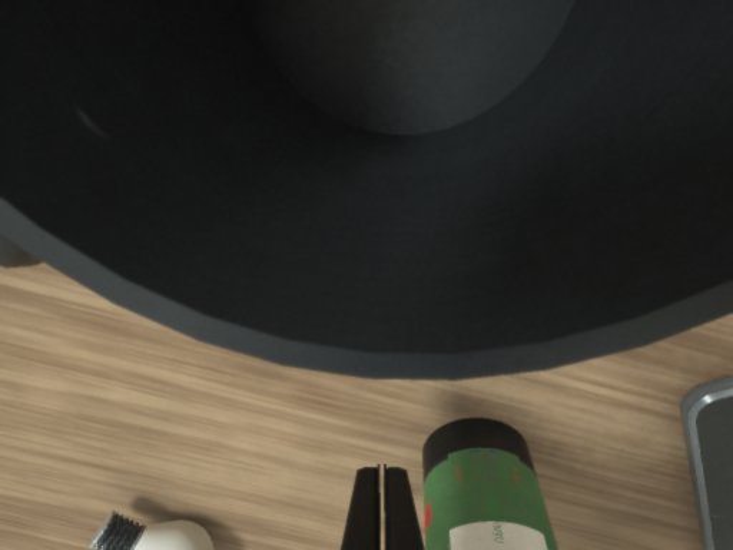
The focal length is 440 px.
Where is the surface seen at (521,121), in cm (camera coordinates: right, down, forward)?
(3.3, -3.2, 9.2)

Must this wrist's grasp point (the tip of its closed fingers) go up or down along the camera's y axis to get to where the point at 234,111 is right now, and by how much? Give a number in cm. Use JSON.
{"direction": "up", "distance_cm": 8.1}

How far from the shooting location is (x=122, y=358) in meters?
0.177

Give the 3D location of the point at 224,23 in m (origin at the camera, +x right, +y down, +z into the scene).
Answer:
(-0.030, -0.054, 0.094)

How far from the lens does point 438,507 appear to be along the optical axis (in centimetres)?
15.2

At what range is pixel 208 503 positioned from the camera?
21.8 centimetres

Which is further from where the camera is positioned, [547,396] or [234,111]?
[547,396]

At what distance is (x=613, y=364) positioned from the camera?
0.521 ft

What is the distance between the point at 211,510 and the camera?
0.221 meters

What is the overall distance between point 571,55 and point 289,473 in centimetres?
19.3

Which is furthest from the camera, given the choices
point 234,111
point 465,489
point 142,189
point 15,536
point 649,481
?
point 15,536

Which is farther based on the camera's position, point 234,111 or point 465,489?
point 465,489

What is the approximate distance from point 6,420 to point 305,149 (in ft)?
0.694

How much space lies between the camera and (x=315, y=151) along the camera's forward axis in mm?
89

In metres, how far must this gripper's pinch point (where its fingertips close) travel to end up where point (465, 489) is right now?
0.053

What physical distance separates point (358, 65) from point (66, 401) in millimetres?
186

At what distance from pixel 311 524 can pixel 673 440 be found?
0.168m

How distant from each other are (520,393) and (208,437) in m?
0.135

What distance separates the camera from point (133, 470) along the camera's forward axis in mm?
211

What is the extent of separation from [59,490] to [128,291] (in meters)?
0.255

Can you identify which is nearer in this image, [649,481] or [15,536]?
[649,481]

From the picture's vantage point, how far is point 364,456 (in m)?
0.193

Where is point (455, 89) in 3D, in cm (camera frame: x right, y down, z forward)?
(2.4, -4.9, 11.6)

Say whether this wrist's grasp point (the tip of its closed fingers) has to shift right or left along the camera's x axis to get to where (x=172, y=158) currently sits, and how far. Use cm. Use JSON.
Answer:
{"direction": "left", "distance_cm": 2.8}

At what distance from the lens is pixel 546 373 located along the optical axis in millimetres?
163

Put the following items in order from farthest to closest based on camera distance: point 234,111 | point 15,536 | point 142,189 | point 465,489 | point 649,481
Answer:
1. point 15,536
2. point 649,481
3. point 465,489
4. point 234,111
5. point 142,189

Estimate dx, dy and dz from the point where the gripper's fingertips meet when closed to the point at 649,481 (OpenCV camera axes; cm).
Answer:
(11.6, 3.6, 7.3)
